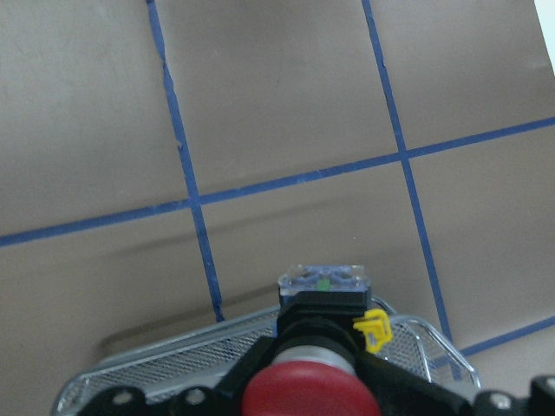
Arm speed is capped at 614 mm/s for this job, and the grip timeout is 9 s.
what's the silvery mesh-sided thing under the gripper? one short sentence It looks like a metal mesh basket or tray.
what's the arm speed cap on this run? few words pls 614 mm/s
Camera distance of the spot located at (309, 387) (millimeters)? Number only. 112
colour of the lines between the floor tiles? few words Blue
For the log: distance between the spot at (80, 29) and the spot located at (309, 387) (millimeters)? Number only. 394
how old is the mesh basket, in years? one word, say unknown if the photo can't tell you Unknown
